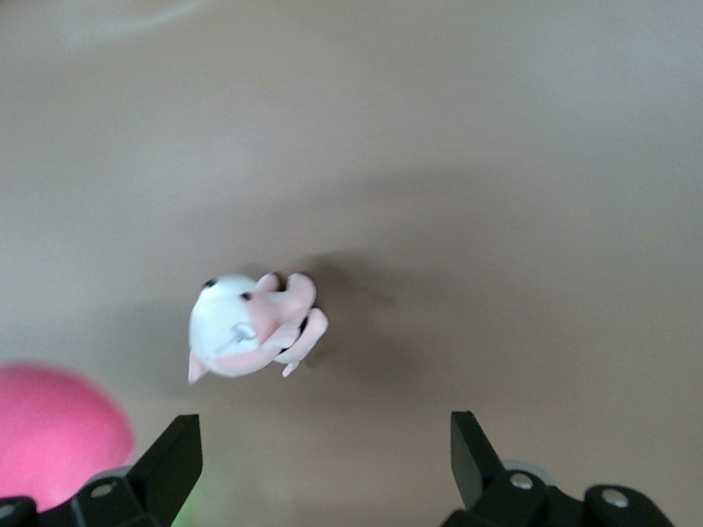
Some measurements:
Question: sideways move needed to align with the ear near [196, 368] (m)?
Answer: Left 0.175 meters

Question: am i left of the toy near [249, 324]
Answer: Nope

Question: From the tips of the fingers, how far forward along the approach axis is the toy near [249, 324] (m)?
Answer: ~0.290 meters

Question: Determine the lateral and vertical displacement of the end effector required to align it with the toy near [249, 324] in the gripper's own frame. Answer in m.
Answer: Left 0.098 meters; down 0.037 meters

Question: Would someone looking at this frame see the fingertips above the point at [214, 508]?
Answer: Yep

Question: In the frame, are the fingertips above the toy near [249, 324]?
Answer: Nope

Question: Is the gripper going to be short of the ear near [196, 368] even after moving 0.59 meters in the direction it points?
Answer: Nope

